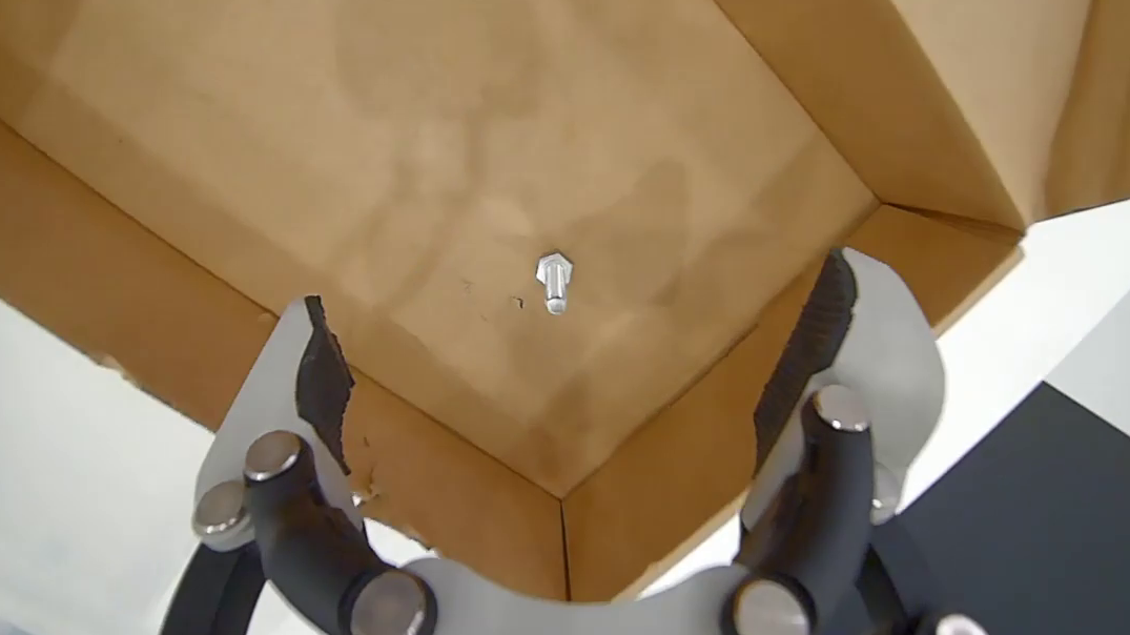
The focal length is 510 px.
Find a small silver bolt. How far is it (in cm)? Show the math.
Position in the image: (550, 281)
Opposite edges: (547, 310), (557, 252)
Span in the image = √((557 − 547)² + (310 − 252)²) = 59 px
Actual span ≈ 2.4 cm
Distance = focal length × actual span / span in the image = 510 × 2.4 / 59 = 20.7 cm
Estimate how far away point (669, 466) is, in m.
0.209
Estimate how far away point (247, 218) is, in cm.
18.8
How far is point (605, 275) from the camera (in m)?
0.210
